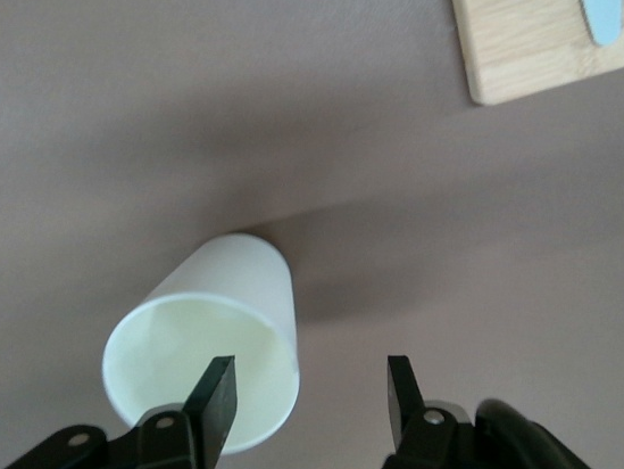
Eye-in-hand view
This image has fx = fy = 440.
<question>Would the gripper have to move left or right to meet the wooden cutting board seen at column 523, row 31?</question>
<answer>right</answer>
<question>Given the gripper's current pointing direction, how far ahead of the fingertips is the wooden cutting board (centimeters)?</question>
<answer>4.1 cm</answer>
